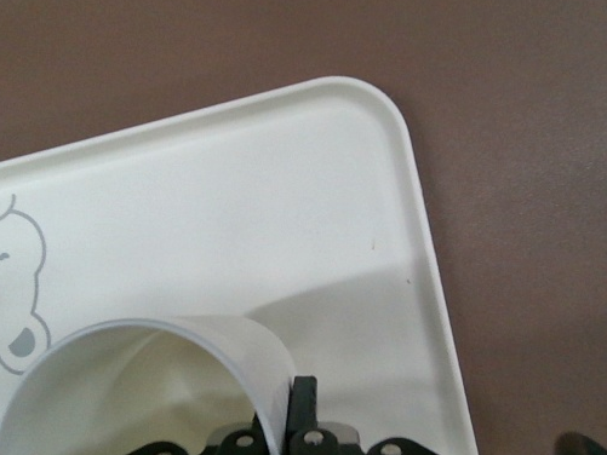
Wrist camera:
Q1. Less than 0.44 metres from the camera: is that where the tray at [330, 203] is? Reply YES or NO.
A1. YES

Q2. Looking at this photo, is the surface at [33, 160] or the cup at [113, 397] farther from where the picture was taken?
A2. surface at [33, 160]

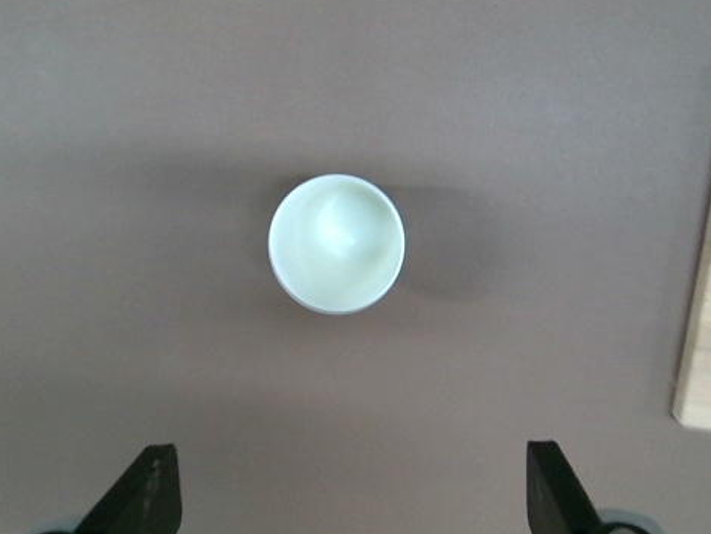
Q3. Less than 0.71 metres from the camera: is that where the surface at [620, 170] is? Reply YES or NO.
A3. YES

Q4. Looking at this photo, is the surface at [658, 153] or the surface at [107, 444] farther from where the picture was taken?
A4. surface at [107, 444]

